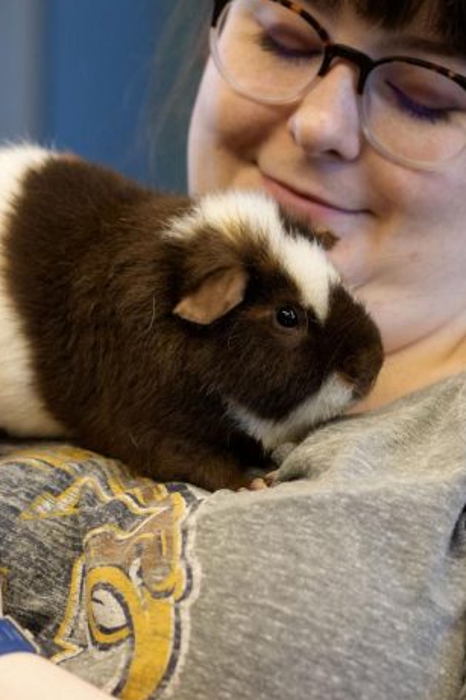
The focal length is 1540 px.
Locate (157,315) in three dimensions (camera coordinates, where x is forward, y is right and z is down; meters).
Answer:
(1.43, -0.07, -0.03)

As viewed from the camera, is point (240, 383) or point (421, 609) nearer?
point (421, 609)

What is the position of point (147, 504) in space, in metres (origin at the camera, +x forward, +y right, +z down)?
(1.26, -0.07, 0.13)

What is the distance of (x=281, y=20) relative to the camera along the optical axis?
144 cm

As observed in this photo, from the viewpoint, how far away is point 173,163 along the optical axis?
293 cm

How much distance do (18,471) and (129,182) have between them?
1.23ft

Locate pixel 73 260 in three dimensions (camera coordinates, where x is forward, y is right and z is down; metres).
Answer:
(1.46, -0.15, -0.09)

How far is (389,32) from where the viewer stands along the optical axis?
138cm

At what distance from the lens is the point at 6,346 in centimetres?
145

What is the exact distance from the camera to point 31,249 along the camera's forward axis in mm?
1460

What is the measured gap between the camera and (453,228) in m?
1.48

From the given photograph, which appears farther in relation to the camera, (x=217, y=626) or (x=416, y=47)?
(x=416, y=47)

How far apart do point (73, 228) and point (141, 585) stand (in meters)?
0.45

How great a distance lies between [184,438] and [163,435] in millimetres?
24

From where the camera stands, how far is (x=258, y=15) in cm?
147

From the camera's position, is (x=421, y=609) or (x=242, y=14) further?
(x=242, y=14)

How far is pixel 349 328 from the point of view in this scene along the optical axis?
4.79 feet

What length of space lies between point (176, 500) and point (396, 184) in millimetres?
391

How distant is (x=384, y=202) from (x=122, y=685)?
1.85 ft

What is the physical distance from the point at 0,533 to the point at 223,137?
49 cm

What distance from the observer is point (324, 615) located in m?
1.10
